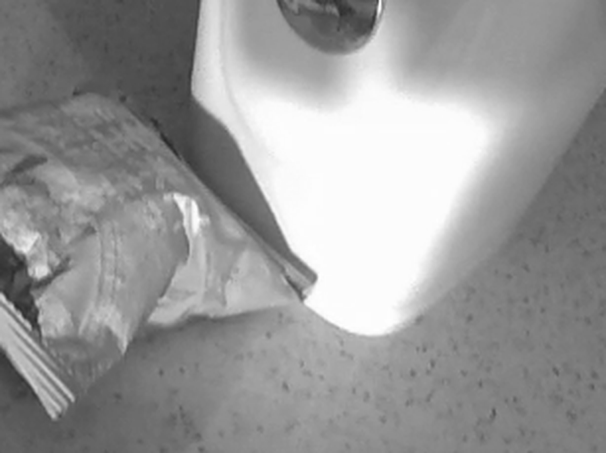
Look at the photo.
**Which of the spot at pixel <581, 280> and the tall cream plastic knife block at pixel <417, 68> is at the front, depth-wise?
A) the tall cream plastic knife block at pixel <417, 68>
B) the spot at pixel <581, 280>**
A) the tall cream plastic knife block at pixel <417, 68>

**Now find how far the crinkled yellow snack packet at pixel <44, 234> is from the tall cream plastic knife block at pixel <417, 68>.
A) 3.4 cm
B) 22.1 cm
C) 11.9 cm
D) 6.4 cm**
C) 11.9 cm

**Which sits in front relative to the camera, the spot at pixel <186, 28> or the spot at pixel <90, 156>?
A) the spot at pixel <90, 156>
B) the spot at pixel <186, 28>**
A) the spot at pixel <90, 156>

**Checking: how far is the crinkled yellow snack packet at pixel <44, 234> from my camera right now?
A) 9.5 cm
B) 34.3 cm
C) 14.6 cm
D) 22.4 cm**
D) 22.4 cm

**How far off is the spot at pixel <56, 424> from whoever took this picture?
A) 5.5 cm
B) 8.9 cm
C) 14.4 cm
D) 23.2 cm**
D) 23.2 cm

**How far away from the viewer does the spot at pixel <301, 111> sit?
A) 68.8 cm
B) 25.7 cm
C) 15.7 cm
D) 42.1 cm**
B) 25.7 cm

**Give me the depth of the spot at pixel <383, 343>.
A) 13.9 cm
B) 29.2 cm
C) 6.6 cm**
B) 29.2 cm

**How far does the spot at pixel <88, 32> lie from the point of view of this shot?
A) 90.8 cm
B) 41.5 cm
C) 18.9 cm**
B) 41.5 cm

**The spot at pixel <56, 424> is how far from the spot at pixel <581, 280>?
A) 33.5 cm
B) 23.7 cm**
B) 23.7 cm

